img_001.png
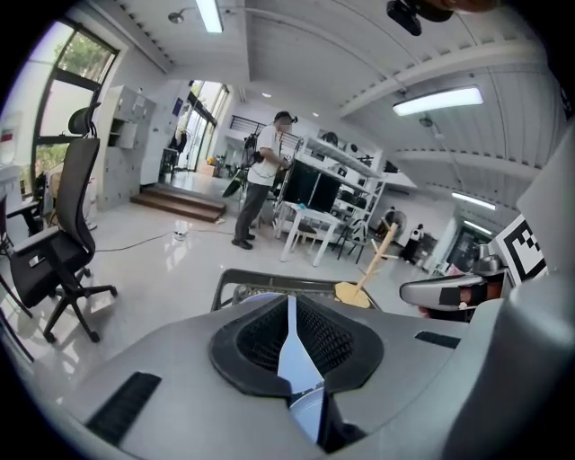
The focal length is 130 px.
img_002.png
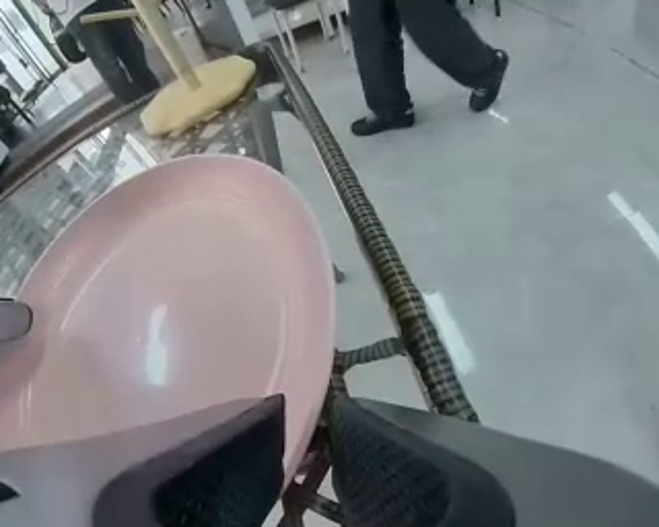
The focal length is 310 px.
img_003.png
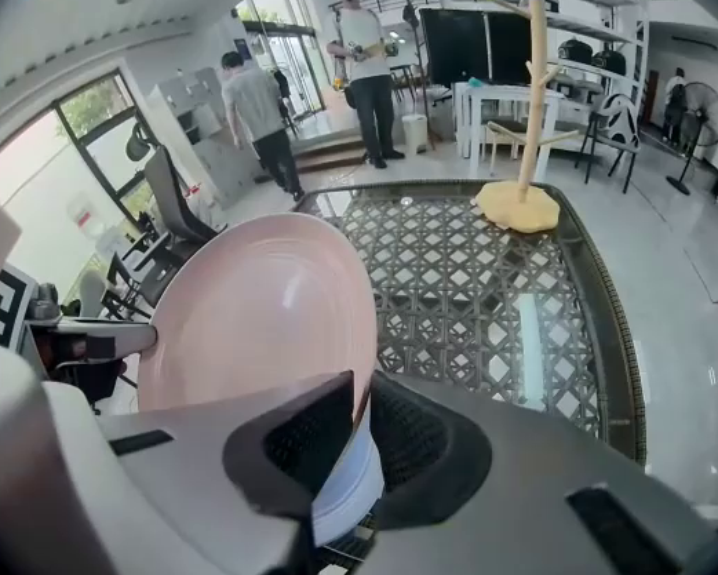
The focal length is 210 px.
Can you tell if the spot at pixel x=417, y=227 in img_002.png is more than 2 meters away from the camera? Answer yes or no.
no
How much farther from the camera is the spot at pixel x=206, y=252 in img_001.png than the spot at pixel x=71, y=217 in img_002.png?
1.10 meters
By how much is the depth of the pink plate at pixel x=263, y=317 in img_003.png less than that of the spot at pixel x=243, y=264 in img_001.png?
1.29 meters
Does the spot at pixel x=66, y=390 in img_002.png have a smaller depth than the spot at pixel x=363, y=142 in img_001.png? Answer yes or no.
yes
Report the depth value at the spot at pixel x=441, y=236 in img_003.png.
0.33 meters
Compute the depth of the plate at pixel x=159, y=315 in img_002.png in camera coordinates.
0.15 meters
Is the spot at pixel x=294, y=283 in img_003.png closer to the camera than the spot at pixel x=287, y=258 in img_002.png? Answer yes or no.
no
